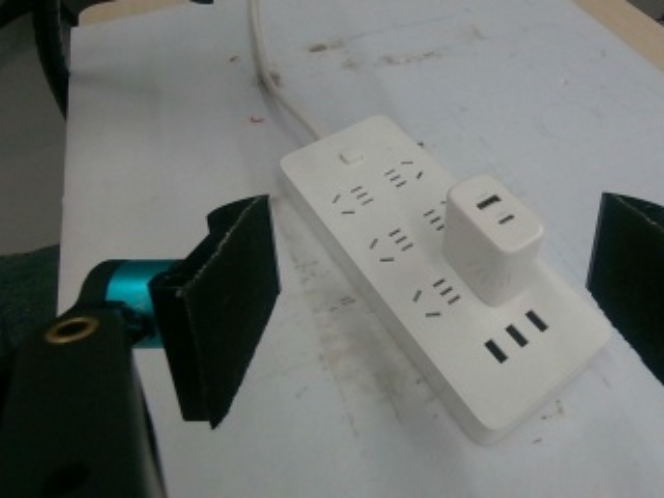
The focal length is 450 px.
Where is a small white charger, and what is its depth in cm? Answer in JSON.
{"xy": [494, 231], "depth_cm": 20.3}
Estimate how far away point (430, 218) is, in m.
0.269
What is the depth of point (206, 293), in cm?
7.9
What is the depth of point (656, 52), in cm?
44.0
